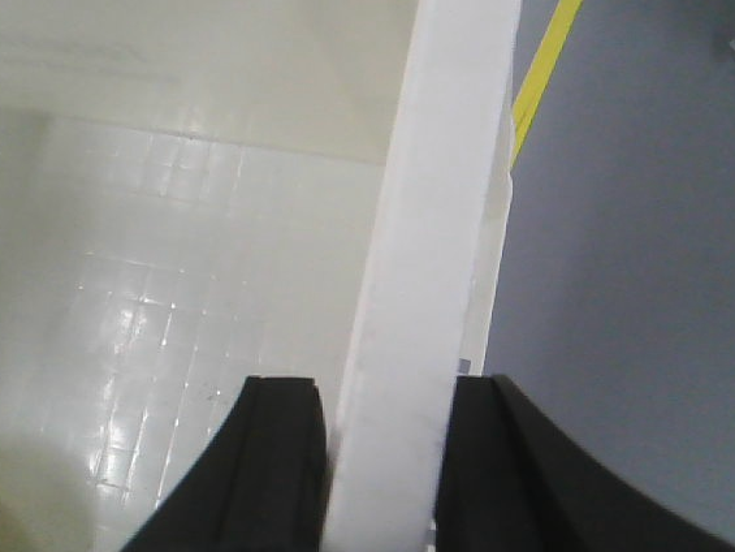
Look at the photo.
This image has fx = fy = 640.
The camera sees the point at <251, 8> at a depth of 234 mm.
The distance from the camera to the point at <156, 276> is 345 mm.
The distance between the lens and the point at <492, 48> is 117 mm.
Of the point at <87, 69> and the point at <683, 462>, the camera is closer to the point at <87, 69>.
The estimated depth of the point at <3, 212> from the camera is 366 mm.
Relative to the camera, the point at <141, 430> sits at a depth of 333 mm.
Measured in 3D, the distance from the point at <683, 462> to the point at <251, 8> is 1294 mm.
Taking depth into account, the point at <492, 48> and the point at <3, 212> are 337 mm apart.
